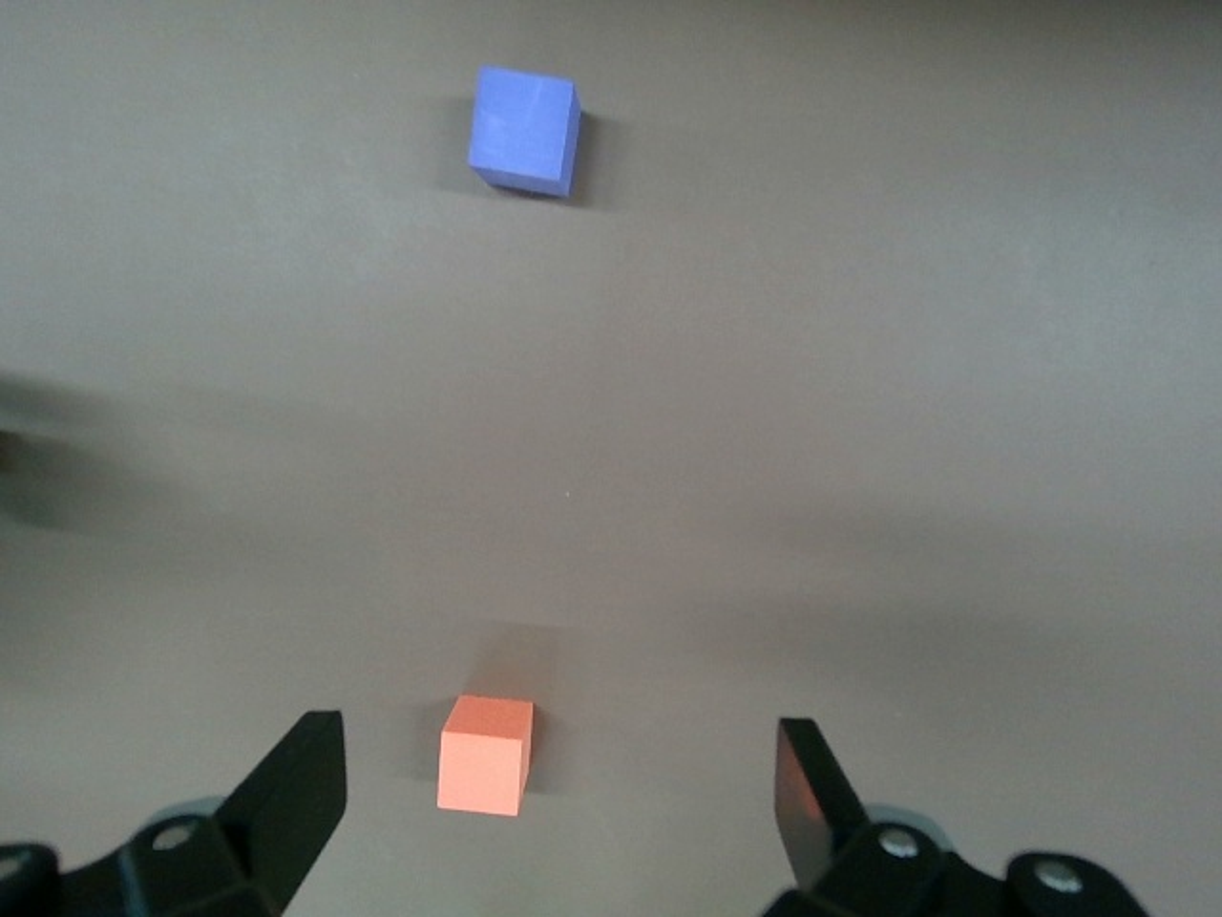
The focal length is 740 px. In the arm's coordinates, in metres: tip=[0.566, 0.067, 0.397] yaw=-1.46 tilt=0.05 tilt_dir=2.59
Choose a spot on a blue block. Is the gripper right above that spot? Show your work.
Blue block: pixel (527, 113)
Going straight down, the gripper lands at: (612, 457)
Gap right in the picture ≈ -0.049 m
Gap up in the picture ≈ 0.230 m
Picture right, in the arm's axes = (cos(yaw), sin(yaw)) = (cos(-1.46), sin(-1.46)) = (0.111, -0.994)
Picture up, in the arm's axes = (-sin(yaw), cos(yaw)) = (0.994, 0.111)
Move = gap right × picture right + gap up × picture up = -0.049 × (0.111, -0.994) + 0.230 × (0.994, 0.111) = (0.223, 0.074) m
Target = tip + move = (0.566, 0.067) + (0.223, 0.074) = (0.789, 0.141) m
Distance to move = √(0.223² + 0.074²) = 0.235 m
Lined up (within 0.02 m)? 0.235 ≥ 0.02, so no
